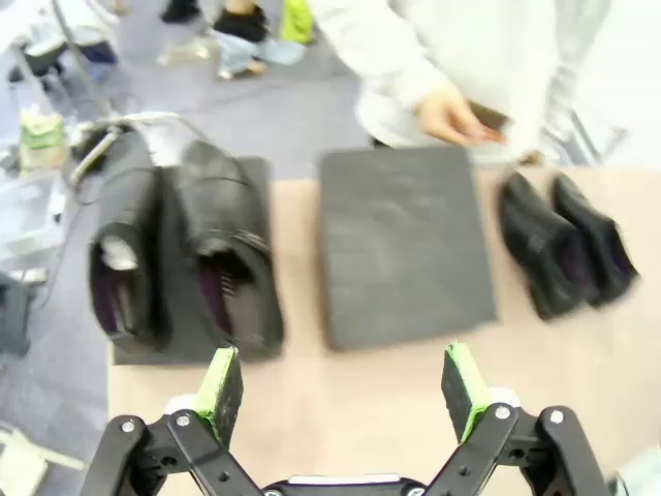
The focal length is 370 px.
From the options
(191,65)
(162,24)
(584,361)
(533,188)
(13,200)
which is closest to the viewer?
(584,361)

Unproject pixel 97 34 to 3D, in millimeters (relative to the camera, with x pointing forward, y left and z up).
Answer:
(1388, 1171, 1098)

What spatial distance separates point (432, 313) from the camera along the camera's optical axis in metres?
0.430

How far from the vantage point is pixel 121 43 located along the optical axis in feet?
7.053

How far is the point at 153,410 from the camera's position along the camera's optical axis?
425mm

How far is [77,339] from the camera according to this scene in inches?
50.56

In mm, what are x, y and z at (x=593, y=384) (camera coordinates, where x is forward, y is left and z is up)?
(450, -409, -205)

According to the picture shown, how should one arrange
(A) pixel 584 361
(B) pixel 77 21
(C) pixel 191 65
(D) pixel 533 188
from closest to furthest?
1. (A) pixel 584 361
2. (D) pixel 533 188
3. (B) pixel 77 21
4. (C) pixel 191 65

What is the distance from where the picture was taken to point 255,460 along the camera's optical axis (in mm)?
408

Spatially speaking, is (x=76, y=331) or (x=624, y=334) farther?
(x=76, y=331)

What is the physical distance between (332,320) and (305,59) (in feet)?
6.839

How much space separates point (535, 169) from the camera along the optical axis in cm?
61.7

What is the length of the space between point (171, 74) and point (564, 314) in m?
2.343

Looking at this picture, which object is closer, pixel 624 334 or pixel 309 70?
pixel 624 334

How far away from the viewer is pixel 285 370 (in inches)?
18.08

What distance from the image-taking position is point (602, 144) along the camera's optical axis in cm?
148.9

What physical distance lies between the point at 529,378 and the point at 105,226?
1.842ft

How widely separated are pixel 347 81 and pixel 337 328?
192.7 centimetres

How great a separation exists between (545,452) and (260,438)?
408 millimetres

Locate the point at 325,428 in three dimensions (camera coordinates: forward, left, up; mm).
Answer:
(429, 5, -219)

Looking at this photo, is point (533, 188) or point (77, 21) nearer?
point (533, 188)

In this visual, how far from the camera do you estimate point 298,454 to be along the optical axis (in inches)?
16.29

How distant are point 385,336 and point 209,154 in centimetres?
29.9
